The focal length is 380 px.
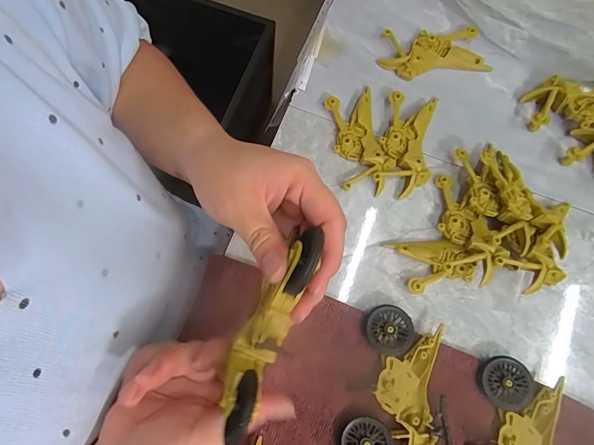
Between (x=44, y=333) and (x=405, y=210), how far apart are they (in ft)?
0.947

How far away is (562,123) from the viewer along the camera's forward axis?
0.392 m

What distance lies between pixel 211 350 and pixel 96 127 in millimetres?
160

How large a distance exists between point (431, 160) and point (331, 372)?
21.0cm

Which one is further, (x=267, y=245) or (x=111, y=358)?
(x=111, y=358)

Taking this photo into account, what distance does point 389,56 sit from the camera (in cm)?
38.8

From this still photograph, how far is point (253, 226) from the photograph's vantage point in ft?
0.697

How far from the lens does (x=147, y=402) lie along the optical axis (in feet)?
0.756

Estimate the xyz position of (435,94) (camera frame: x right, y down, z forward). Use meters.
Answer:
(0.132, -0.124, 0.384)

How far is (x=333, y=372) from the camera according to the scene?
0.306 m

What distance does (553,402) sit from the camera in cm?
30.7

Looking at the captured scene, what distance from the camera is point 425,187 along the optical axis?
1.176ft

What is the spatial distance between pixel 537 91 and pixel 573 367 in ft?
0.802

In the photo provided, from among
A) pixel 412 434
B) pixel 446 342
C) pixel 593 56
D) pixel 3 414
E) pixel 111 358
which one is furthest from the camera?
pixel 593 56

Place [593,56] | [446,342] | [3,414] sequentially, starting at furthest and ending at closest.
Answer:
1. [593,56]
2. [446,342]
3. [3,414]

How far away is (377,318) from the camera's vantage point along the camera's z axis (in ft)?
1.032

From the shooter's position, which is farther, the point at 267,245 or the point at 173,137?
the point at 173,137

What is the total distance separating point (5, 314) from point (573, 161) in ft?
1.472

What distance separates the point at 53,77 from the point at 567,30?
42.3 cm

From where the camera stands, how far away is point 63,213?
0.686 feet

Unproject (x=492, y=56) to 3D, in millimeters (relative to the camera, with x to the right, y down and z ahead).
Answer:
(194, -166, 403)

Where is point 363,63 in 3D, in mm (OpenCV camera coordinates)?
(64, -157, 387)

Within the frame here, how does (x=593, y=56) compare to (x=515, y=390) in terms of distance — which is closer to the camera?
(x=515, y=390)
